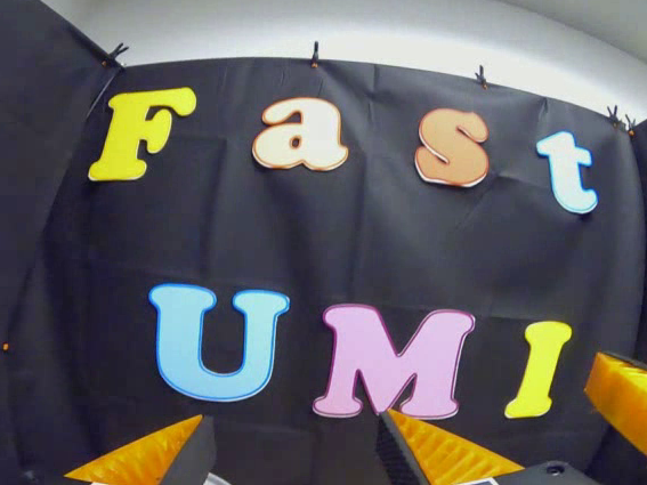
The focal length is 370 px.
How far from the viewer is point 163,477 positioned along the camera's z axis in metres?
0.077

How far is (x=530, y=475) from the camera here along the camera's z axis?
6.5 cm

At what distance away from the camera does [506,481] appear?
6.5 centimetres

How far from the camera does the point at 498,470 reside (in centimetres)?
7.8

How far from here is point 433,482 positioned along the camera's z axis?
0.078 meters

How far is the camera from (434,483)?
3.04 inches
